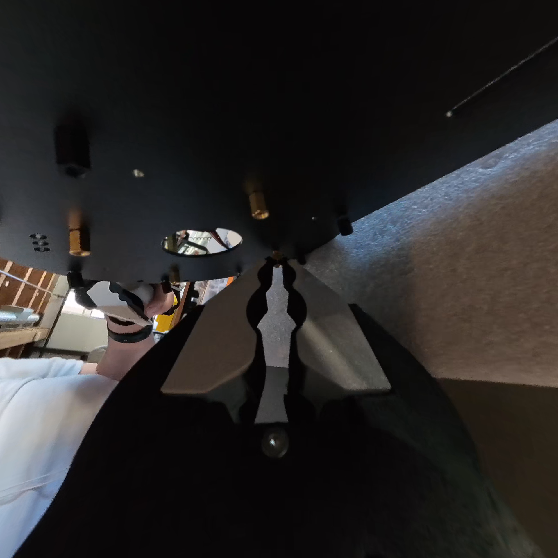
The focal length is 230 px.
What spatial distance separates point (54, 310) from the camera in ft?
15.312

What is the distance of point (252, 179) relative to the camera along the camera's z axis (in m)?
0.076

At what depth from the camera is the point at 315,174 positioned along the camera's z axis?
0.261 ft

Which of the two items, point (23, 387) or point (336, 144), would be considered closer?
point (336, 144)

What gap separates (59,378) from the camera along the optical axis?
320 millimetres

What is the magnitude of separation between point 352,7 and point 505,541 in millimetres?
94

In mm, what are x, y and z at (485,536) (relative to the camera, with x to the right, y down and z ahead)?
(34, 42, 38)

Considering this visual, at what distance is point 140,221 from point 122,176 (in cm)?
2.6

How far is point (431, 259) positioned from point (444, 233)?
0.012 metres

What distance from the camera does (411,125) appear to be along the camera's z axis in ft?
0.214

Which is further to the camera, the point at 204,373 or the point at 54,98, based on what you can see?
the point at 204,373

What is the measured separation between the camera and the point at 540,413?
0.064 metres

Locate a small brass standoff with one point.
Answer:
(277, 258)

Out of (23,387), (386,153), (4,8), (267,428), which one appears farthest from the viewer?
(23,387)

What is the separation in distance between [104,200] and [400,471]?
105 mm

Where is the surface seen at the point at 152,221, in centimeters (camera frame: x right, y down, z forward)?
(-4.9, -2.3, 9.1)

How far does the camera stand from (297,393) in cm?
13.8

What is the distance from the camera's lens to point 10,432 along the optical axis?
23.5cm
